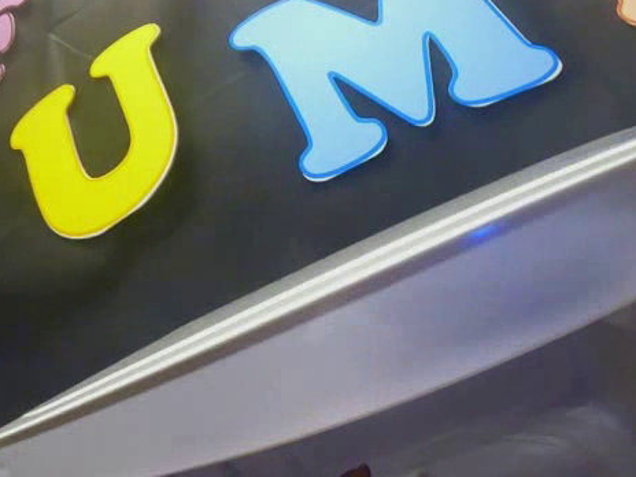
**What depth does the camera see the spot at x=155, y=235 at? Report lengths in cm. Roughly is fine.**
The z-distance from the camera to the spot at x=155, y=235 is 53 cm.

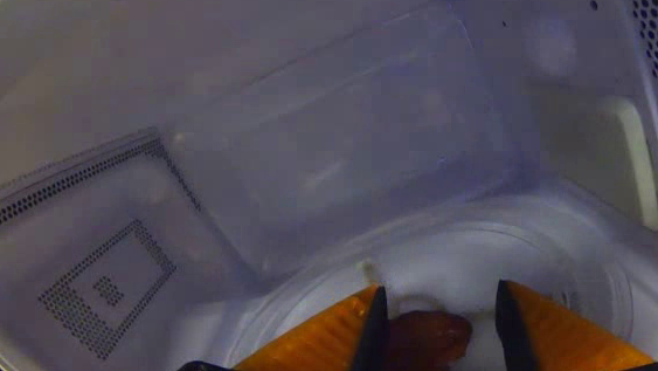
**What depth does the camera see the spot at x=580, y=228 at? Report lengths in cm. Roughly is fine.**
The z-distance from the camera to the spot at x=580, y=228 is 19 cm.

